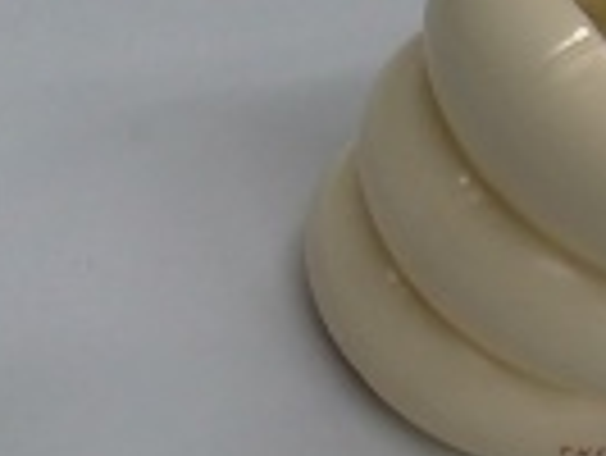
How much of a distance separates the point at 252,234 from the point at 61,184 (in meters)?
0.051

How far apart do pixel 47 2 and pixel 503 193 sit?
16.0cm

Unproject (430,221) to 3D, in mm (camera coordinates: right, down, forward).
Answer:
(24, -1, 205)

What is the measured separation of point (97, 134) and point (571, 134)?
5.17 inches

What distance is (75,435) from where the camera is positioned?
0.202 m

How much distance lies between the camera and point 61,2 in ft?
0.961

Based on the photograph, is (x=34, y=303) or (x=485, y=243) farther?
(x=34, y=303)

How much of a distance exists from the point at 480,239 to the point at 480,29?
3.9cm

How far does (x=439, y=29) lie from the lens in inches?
7.79

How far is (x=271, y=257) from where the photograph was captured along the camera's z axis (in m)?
0.257

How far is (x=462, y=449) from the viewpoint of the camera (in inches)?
9.04

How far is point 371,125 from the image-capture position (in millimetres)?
222

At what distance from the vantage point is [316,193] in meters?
0.252

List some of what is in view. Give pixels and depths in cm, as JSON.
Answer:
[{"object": "holder", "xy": [594, 234], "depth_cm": 18.2}]

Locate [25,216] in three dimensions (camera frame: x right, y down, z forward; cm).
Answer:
(-6.8, -0.3, 23.6)

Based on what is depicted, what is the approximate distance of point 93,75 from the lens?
0.277 m
